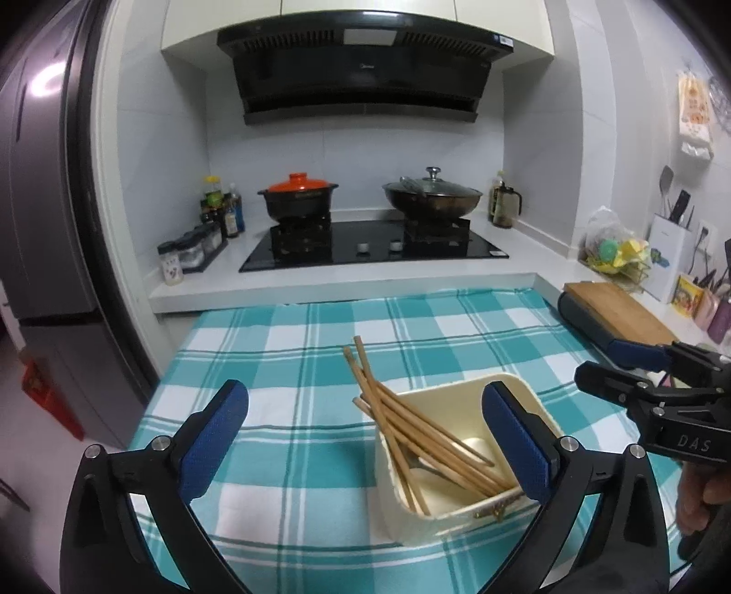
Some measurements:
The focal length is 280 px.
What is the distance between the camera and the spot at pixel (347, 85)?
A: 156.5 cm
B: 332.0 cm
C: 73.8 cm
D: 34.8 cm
C
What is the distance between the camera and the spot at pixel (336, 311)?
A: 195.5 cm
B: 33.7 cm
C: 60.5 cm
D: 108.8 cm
C
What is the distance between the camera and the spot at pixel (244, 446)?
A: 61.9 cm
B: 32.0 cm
B
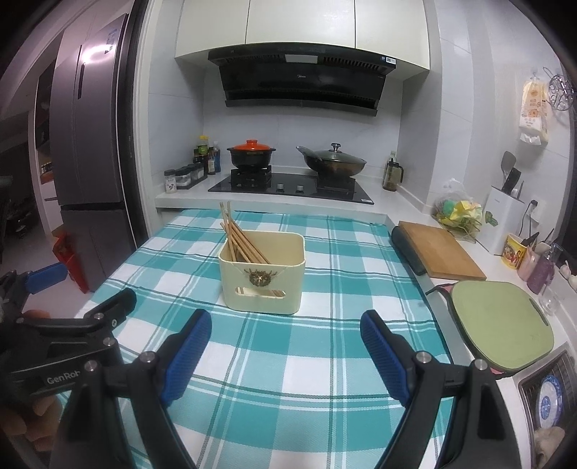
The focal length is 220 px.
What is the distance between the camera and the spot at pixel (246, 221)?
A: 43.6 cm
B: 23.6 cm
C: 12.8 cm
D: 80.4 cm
D
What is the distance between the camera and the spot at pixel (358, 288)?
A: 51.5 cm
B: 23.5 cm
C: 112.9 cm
A
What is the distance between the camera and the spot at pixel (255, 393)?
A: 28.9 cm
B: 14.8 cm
A
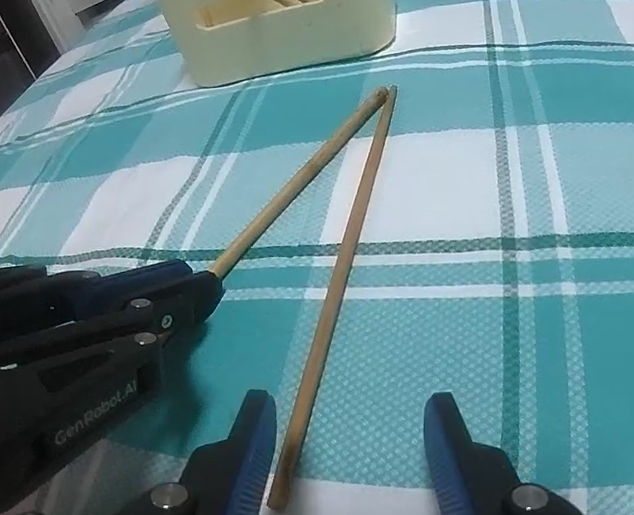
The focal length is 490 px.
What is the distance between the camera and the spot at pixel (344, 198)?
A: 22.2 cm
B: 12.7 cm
A
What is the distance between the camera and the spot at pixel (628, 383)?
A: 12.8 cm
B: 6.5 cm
A
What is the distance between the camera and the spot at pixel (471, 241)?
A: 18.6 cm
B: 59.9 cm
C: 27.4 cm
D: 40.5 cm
A
